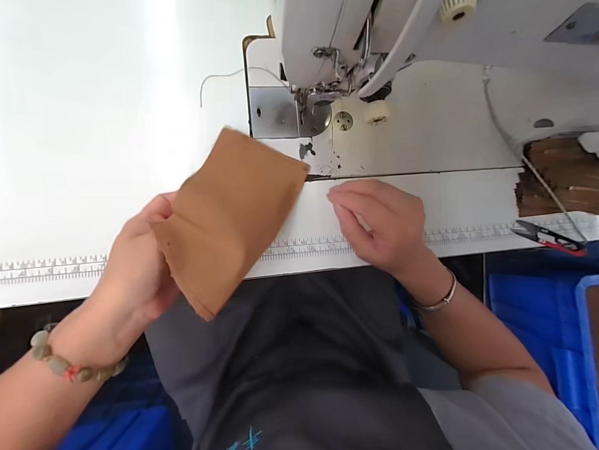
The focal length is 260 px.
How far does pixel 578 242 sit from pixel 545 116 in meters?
0.187

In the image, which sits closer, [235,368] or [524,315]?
[235,368]

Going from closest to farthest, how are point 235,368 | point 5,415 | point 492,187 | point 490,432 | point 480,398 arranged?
point 5,415 → point 490,432 → point 480,398 → point 492,187 → point 235,368

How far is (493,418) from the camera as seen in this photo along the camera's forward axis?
0.243 meters

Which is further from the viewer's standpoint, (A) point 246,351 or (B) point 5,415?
(A) point 246,351

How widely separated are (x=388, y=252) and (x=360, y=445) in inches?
6.64

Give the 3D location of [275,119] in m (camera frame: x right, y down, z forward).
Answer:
(-0.030, -0.131, 0.321)

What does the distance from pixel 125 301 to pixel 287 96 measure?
27.7 cm

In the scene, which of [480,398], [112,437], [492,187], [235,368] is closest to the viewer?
[480,398]

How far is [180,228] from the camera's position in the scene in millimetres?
247

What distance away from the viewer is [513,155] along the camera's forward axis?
35.2cm

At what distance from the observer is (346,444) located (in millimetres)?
224

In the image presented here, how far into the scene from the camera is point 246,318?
43.1 centimetres

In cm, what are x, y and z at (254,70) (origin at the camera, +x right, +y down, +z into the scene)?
(-5.6, -19.1, 32.1)

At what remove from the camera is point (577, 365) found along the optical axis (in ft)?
1.452

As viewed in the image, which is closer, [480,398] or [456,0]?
[456,0]

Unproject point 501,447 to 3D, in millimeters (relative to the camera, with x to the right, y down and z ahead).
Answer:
(166, 183, 213)

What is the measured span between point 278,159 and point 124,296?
0.681 ft

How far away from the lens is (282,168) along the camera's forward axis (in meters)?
0.313

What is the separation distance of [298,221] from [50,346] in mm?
245

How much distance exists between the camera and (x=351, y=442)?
22.5cm

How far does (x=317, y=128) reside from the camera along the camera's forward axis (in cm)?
32.7

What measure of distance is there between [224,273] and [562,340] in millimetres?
610
